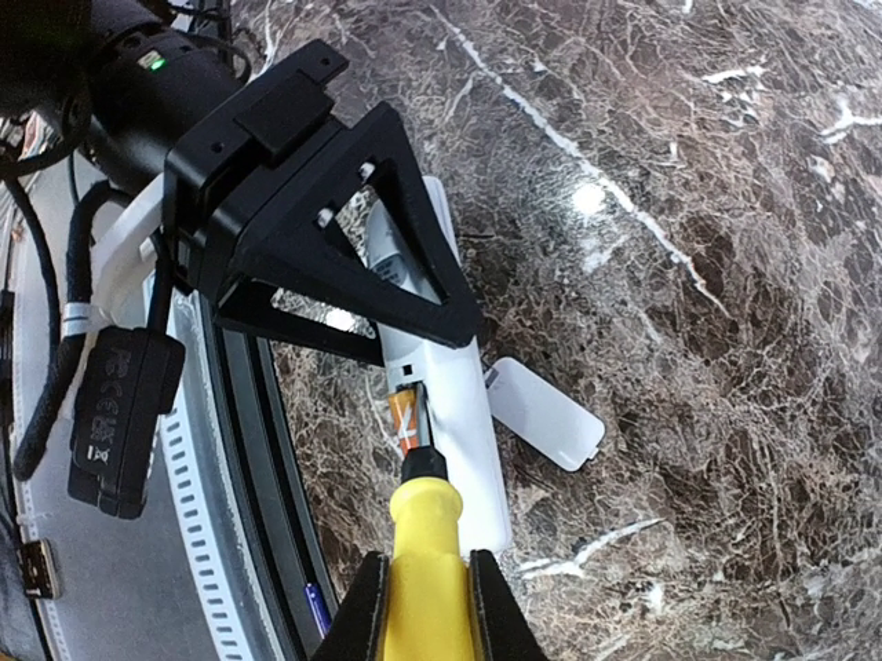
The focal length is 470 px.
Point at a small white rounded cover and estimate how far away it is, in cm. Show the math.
Location: (545, 411)
Edges: (522, 438), (557, 390)
Size in the image = sqrt((557 - 522)^2 + (438 - 390)^2) = 59 px
Actual size ≈ 2.7 cm
Depth = focal length * actual size / size in the image = 470 * 2.7 / 59 = 21.5 cm
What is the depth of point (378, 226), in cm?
17.1
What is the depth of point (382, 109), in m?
0.133
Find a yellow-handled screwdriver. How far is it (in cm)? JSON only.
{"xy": [425, 530], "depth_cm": 9.7}
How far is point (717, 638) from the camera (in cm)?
16.0
